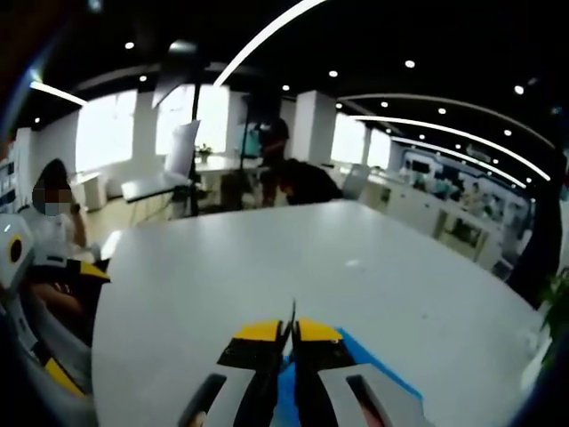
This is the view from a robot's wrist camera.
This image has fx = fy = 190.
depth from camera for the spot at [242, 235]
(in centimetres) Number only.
55.4
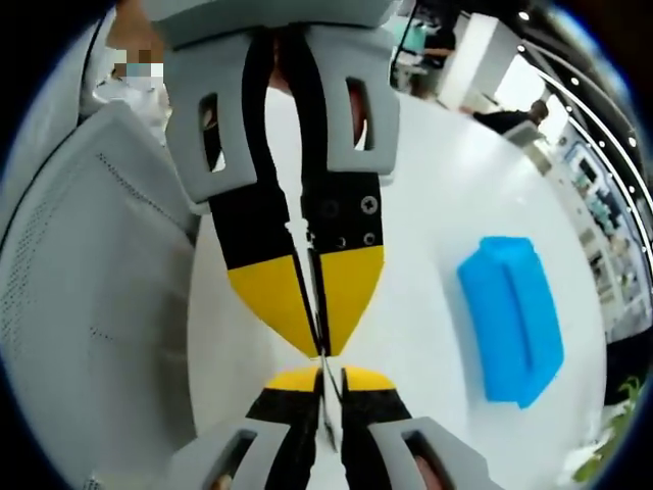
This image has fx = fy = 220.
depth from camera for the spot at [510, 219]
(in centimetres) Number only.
28.5
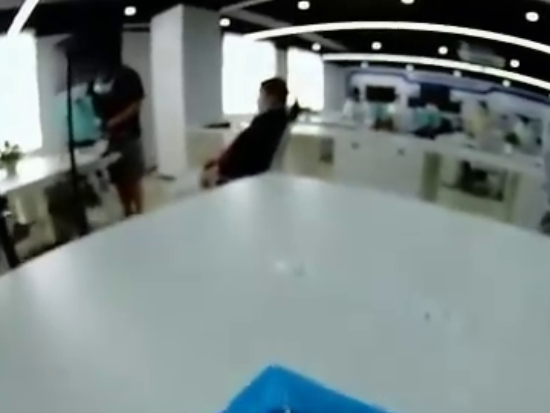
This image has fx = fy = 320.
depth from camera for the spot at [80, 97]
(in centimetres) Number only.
143.2
